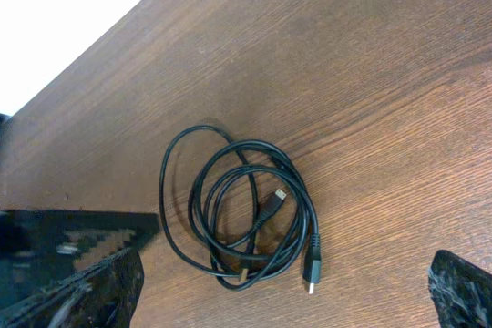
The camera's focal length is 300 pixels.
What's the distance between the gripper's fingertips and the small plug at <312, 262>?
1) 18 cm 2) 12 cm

1) 18 cm

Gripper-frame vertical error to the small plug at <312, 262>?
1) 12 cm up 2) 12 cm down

2) 12 cm down

